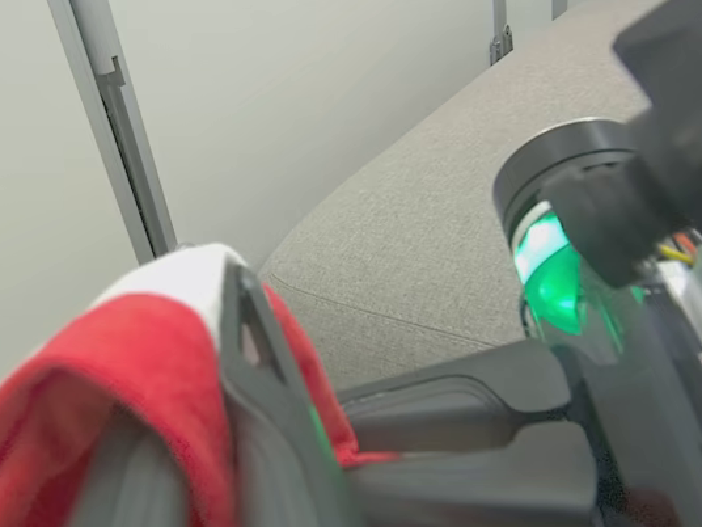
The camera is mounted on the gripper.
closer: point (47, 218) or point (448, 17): Point (47, 218).
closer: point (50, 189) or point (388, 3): Point (50, 189).
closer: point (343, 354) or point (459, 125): Point (343, 354).
